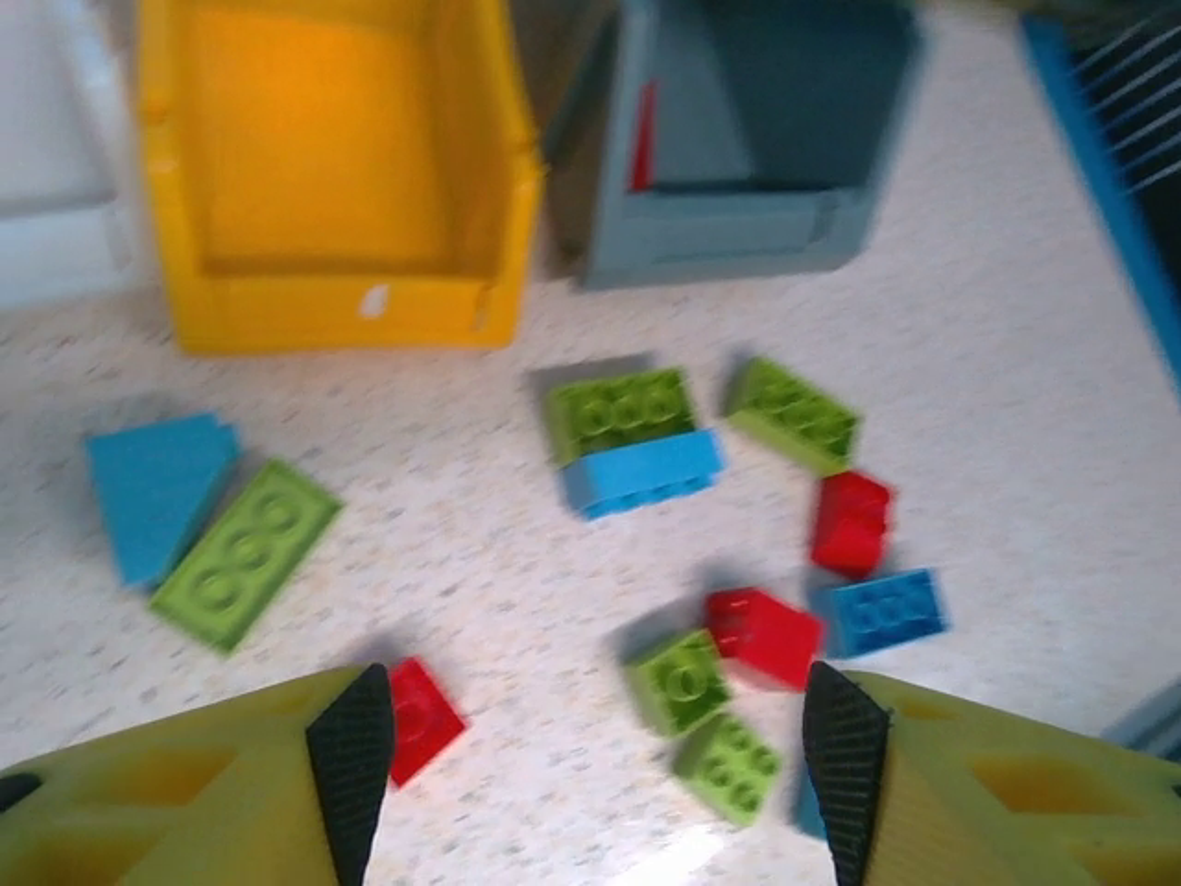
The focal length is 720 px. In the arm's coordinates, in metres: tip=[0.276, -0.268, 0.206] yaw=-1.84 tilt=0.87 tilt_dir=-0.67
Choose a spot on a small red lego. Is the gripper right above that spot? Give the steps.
Small red lego: pixel (421, 717)
Going straight down, the gripper lands at: (382, 682)
Offset right in the image ≈ 0.011 m
Offset up in the image ≈ -0.010 m
Image right, in the arm's axes = (cos(yaw), sin(yaw)) = (cos(-1.84), sin(-1.84)) = (-0.266, -0.964)
Image up, in the arm's axes = (-sin(yaw), cos(yaw)) = (0.964, -0.266)
Move = offset right × image right + offset up × image up = 0.011 × (-0.266, -0.964) + (-0.010) × (0.964, -0.266) = (-0.013, -0.008) m
New position = tip + move = (0.276, -0.268) + (-0.013, -0.008) = (0.263, -0.276) m
Length of the move = √((-0.013)² + (-0.008)²) = 0.015 m
Lined up (within 0.02 m)? 0.015 < 0.02, so yes
